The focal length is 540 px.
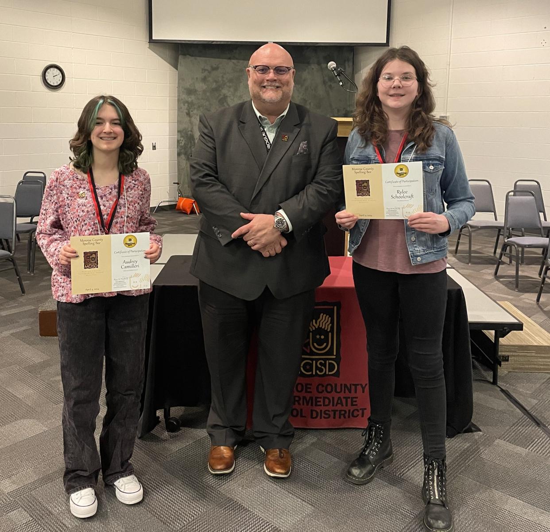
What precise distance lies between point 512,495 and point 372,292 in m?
0.92

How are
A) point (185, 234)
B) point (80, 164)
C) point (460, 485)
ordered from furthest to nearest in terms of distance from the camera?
1. point (185, 234)
2. point (460, 485)
3. point (80, 164)

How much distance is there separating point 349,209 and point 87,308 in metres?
0.91

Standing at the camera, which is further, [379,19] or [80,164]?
[379,19]

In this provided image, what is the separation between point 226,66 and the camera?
8477mm

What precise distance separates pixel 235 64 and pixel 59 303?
24.6ft

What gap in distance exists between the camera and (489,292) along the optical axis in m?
4.71

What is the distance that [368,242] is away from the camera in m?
1.86

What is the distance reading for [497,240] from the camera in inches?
234

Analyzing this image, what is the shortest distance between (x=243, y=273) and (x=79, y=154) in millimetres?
661

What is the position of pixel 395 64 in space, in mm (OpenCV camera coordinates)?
(381, -637, 1719)

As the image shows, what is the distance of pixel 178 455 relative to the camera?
2.24 metres

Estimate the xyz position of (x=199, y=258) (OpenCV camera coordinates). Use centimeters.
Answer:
(-28, -3, 200)

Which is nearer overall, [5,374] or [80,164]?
[80,164]

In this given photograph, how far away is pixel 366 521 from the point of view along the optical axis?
1848 mm

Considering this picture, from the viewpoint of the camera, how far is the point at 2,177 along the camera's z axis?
6762 mm

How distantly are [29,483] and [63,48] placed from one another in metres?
6.60

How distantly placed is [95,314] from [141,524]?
28.5 inches

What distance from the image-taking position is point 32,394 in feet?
9.13

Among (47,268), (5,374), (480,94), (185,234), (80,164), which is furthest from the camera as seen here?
(480,94)

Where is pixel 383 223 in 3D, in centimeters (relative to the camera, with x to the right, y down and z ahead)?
(37, -14, 184)

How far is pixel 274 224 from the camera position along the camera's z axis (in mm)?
1829

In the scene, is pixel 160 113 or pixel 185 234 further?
pixel 160 113
